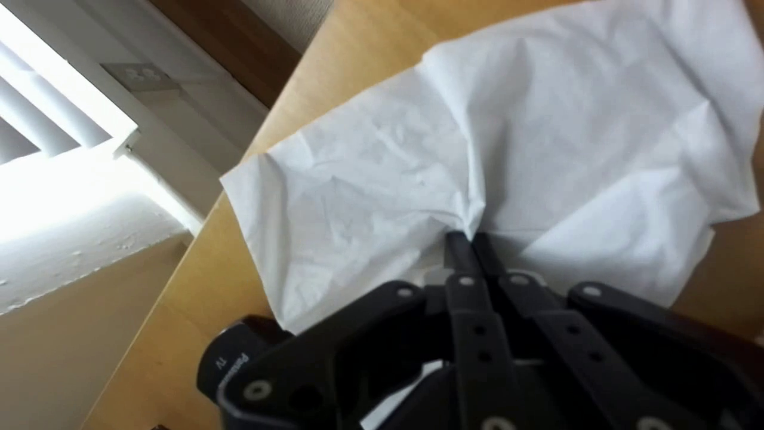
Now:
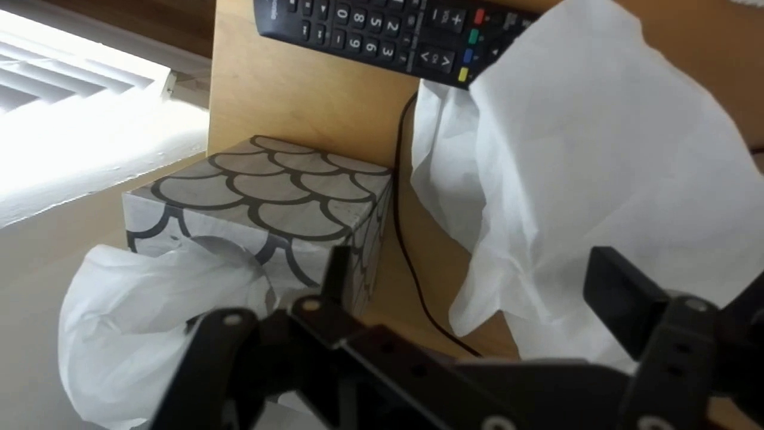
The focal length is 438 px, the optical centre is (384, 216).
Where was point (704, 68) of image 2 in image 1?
out of view
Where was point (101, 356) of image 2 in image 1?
out of view
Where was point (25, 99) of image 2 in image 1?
out of view
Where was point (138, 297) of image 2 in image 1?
out of view
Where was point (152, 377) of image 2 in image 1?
out of view
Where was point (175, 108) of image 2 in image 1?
[126, 168]
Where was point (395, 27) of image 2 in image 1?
out of view
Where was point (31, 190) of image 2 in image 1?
out of view
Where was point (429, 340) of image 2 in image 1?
out of view
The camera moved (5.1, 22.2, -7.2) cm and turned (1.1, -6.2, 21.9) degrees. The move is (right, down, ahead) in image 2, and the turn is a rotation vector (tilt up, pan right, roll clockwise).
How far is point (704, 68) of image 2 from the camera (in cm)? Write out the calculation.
Same point in image 1: out of view, so can't triangulate
Depth by eye ~ 25.3 cm
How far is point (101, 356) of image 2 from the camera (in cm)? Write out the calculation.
Same point in image 1: out of view, so can't triangulate
Depth by eye ~ 16.3 cm
